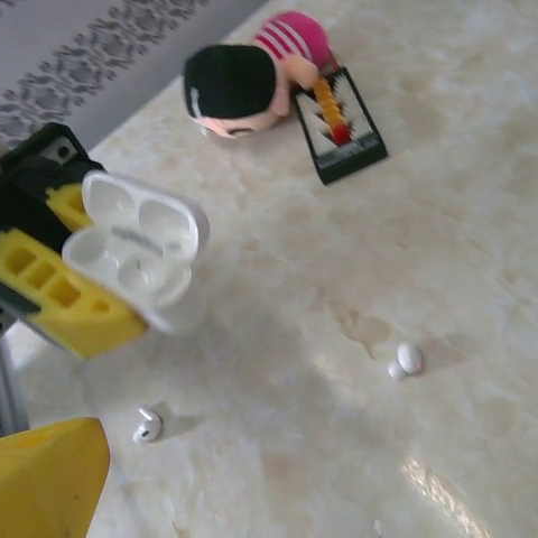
Looking from the bottom of the picture upward, is the doll seen later than the white earbud at (x=147, y=432)?
Yes.
In a photo editor, should I drag the white earbud at (x=147, y=432) left or right to bring it horizontally closer to the doll?
Right.
For the doll to have a larger x coordinate than the white earbud at (x=147, y=432), which way must the x-axis increase across the image: right or left?
Right.
Sliding a ruler held flat across the picture from its bottom edge upward, which of the doll or the white earbud at (x=147, y=432) does the ruler reach first?
The white earbud.
